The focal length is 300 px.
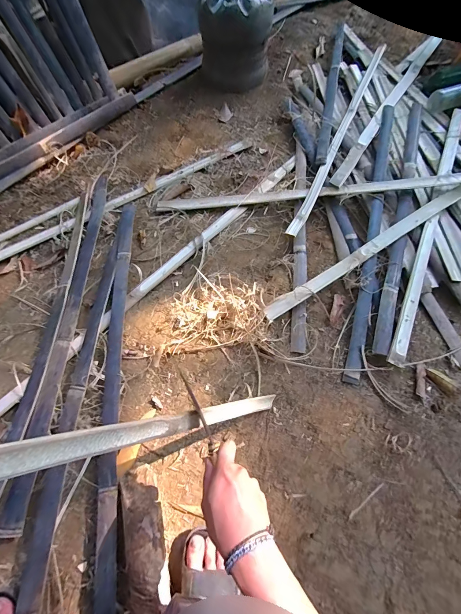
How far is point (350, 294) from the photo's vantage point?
72.6 cm

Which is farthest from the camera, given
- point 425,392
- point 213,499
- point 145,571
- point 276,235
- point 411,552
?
point 276,235

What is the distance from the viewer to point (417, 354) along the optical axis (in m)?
0.671

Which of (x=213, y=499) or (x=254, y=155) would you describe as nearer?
(x=213, y=499)

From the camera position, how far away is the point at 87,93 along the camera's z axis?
101.8 cm

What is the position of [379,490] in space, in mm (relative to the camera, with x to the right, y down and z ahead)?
(278, 343, 558)

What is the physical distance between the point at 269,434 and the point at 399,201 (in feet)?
2.299

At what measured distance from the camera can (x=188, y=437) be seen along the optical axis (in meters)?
0.598

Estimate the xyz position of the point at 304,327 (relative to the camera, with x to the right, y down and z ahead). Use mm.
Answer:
(169, 47, 678)

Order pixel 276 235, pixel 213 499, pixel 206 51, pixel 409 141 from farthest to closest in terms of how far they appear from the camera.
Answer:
1. pixel 206 51
2. pixel 409 141
3. pixel 276 235
4. pixel 213 499

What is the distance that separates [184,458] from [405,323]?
54.9 centimetres

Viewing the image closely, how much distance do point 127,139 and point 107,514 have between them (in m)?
1.053

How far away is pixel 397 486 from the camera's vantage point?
1.831 feet

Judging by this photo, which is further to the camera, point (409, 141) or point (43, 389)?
point (409, 141)

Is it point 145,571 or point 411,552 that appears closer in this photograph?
point 145,571

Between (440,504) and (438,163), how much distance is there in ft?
2.820

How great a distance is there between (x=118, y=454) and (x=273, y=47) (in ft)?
5.152

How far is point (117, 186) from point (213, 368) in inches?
25.70

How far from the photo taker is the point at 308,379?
639mm

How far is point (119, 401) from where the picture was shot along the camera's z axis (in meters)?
0.611

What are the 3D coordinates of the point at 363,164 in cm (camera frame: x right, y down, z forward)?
(39.2, -42.1, 88.0)

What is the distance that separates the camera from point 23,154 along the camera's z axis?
3.014ft

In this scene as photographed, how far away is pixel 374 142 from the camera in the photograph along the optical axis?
90.1 cm
